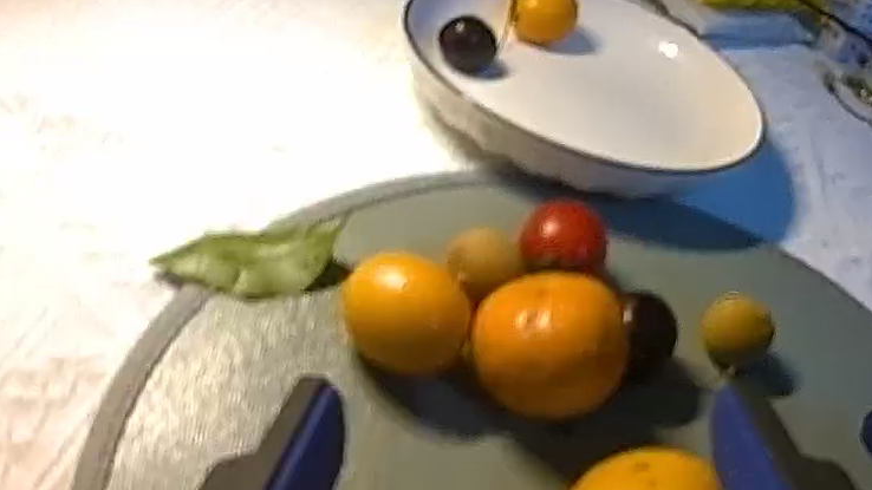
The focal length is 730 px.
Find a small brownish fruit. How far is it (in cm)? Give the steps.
Position in the image: (735, 326)
Opposite edges: (703, 349), (769, 309)
Apparent size = √((769 - 703)² + (349 - 309)²) = 77 px
Physical size ≈ 2.6 cm
Depth = focal length × physical size / apparent size = 730 × 2.6 / 77 = 24.6 cm
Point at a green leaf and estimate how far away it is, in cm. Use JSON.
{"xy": [254, 261], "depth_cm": 21.2}
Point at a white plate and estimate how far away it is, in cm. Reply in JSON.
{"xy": [645, 135], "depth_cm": 33.7}
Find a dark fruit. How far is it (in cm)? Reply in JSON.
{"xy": [468, 41], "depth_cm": 32.1}
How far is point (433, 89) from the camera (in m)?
0.28
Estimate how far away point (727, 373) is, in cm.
23.6
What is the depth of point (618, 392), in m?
0.22
